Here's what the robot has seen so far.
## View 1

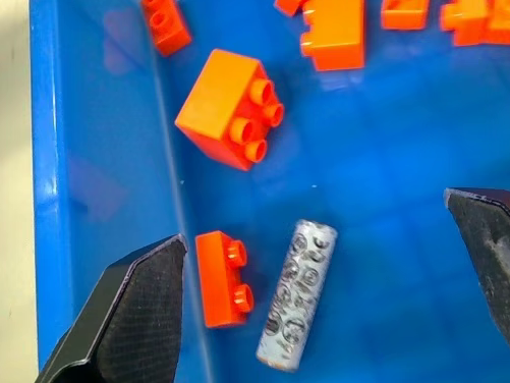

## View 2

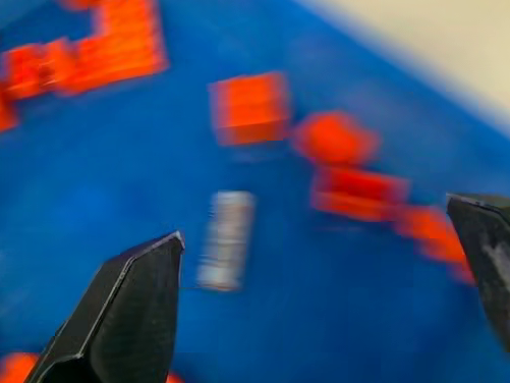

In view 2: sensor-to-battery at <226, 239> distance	7.2 in
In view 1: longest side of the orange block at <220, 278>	1.3 in
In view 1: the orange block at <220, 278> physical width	0.6 in
